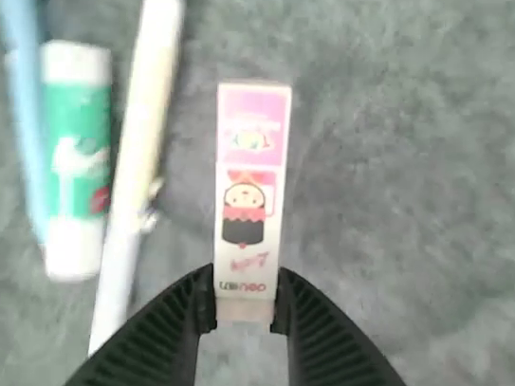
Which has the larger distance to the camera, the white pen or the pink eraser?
white pen
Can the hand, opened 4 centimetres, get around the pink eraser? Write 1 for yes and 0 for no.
1
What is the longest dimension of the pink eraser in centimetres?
6.8
